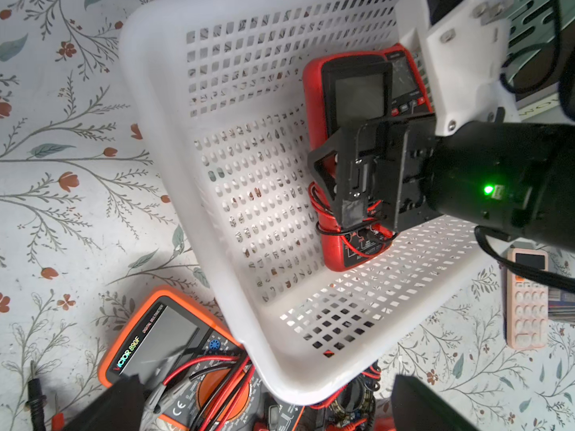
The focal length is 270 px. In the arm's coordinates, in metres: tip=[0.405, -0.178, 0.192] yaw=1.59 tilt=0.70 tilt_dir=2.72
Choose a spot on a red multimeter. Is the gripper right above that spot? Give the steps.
Red multimeter: at (358, 85)
Spot straight below the gripper: (208, 329)
Error right in the picture ≈ 0.098 m
Error up in the picture ≈ 0.176 m
Picture right, in the arm's axes = (cos(yaw), sin(yaw)) = (cos(1.59), sin(1.59)) = (-0.019, 1.000)
Picture up, in the arm's axes = (-sin(yaw), cos(yaw)) = (-1.000, -0.019)
Move = error right × picture right + error up × picture up = 0.098 × (-0.019, 1.000) + 0.176 × (-1.000, -0.019) = (-0.178, 0.095) m
New position = tip + move = (0.405, -0.178) + (-0.178, 0.095) = (0.227, -0.083) m
Distance to move = √((-0.178)² + 0.095²) = 0.202 m
Lined up (within 0.02 m)? 0.202 ≥ 0.02, so no
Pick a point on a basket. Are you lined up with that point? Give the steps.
Basket: at (214, 58)
Spot straight below the gripper: (208, 329)
Error right in the picture ≈ -0.007 m (as if seen from straight overhead; perspective puts the point's pixel right of the landing spot)
Error up in the picture ≈ 0.195 m
Picture right, in the arm's axes = (cos(yaw), sin(yaw)) = (cos(1.59), sin(1.59)) = (-0.019, 1.000)
Picture up, in the arm's axes = (-sin(yaw), cos(yaw)) = (-1.000, -0.019)
Move = error right × picture right + error up × picture up = -0.007 × (-0.019, 1.000) + 0.195 × (-1.000, -0.019) = (-0.195, -0.011) m
New position = tip + move = (0.405, -0.178) + (-0.195, -0.011) = (0.210, -0.189) m
Distance to move = √((-0.195)² + (-0.011)²) = 0.195 m
Lined up (within 0.02 m)? 0.195 ≥ 0.02, so no
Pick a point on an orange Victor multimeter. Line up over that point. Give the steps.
Orange Victor multimeter: at (172, 332)
Spot straight below the gripper: (208, 329)
Error right in the picture ≈ -0.028 m
Error up in the picture ≈ 0.000 m
Picture right, in the arm's axes = (cos(yaw), sin(yaw)) = (cos(1.59), sin(1.59)) = (-0.019, 1.000)
Picture up, in the arm's axes = (-sin(yaw), cos(yaw)) = (-1.000, -0.019)
Move = error right × picture right + error up × picture up = -0.028 × (-0.019, 1.000) + 0.000 × (-1.000, -0.019) = (0.001, -0.028) m
New position = tip + move = (0.405, -0.178) + (0.001, -0.028) = (0.406, -0.206) m
Distance to move = √(0.001² + (-0.028)²) = 0.028 m
Lined up to begin with (within 0.02 m)? 0.028 ≥ 0.02, so no
